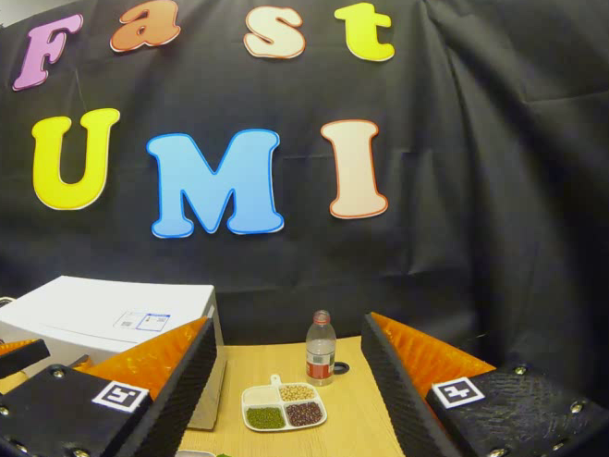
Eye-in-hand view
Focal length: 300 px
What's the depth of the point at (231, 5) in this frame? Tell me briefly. From the lens, the point at (231, 5) is about 65.4cm away.
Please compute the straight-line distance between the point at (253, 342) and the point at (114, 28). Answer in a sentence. The point at (114, 28) lies at a distance from the point at (253, 342) of about 118.2cm.
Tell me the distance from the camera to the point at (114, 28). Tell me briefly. The point at (114, 28) appears at a camera distance of 57.0cm.
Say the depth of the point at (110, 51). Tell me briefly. The point at (110, 51) appears at a camera distance of 58.5cm.
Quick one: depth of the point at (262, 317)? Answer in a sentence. From where the picture was taken, the point at (262, 317) is about 79.0cm away.
